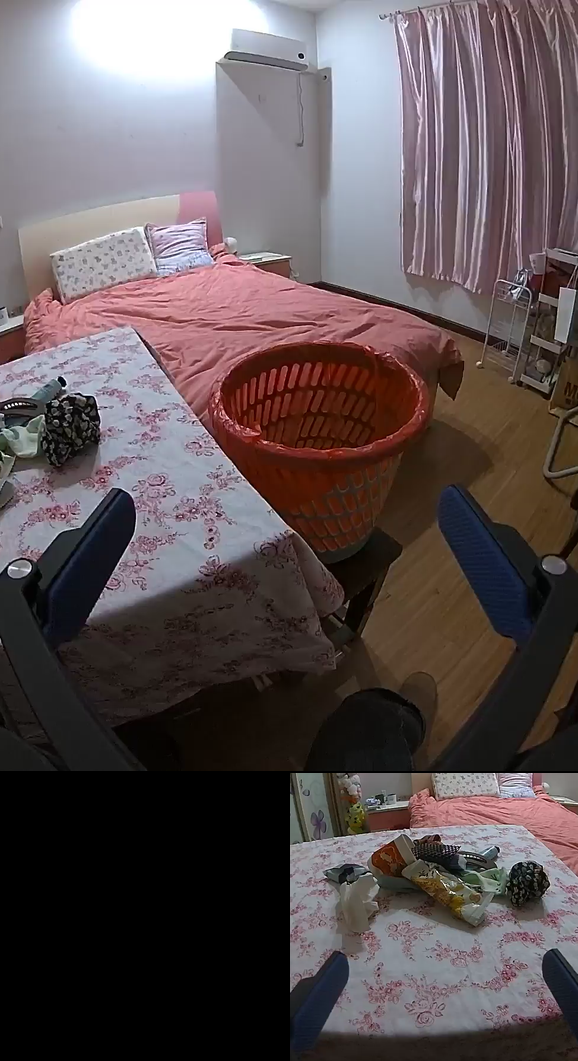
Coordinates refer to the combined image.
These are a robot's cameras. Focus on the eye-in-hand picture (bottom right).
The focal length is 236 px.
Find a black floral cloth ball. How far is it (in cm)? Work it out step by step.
Position in the image: (525, 877)
Opposite edges: (517, 862), (533, 898)
Size in pixels = √((533 - 517)² + (898 - 862)²) = 39 px
Real size ≈ 6.1 cm
Depth = focal length × real size / size in pixels = 236 × 6.1 / 39 = 36.9 cm
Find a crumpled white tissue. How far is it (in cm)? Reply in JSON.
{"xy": [358, 902], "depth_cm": 30.2}
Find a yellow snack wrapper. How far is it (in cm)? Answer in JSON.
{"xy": [448, 892], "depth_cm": 33.6}
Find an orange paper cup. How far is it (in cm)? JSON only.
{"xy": [388, 862], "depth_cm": 37.7}
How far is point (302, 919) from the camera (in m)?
0.330
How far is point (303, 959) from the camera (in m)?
0.259
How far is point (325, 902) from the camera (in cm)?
36.9
